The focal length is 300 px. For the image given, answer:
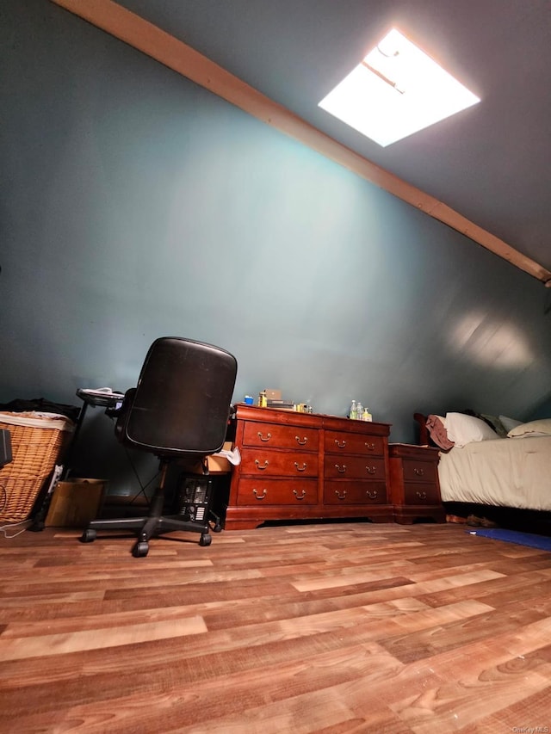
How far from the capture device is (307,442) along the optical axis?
2453 mm

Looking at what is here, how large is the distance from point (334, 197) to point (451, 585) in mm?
2503

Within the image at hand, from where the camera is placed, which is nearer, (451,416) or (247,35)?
(247,35)

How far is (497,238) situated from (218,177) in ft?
9.15

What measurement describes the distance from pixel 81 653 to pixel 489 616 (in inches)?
47.1

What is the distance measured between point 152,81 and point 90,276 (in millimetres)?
1228

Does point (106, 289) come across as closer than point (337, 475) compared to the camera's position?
Yes

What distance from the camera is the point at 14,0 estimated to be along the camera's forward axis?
1.46 meters

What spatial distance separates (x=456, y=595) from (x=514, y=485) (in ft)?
6.83

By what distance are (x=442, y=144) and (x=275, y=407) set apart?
7.57 ft

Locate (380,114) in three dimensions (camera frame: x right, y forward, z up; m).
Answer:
(0.69, 1.97, 1.66)

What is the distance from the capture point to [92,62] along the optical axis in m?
1.62

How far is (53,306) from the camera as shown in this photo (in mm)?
2074

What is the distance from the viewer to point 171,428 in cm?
152

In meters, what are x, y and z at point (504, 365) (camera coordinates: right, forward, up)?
(3.23, 4.20, 0.02)

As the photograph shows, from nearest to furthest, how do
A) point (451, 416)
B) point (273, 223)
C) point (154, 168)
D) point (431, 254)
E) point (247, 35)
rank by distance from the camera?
point (247, 35)
point (154, 168)
point (273, 223)
point (431, 254)
point (451, 416)

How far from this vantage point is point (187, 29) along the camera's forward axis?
1610 millimetres

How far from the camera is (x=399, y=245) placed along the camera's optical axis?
2.72m

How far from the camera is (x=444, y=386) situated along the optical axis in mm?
3898

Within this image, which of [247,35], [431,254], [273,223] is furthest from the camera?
[431,254]

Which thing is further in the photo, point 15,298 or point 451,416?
point 451,416

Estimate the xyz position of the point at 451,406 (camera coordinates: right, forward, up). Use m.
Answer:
(2.42, 4.11, -0.54)

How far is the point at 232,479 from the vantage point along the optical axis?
6.85ft
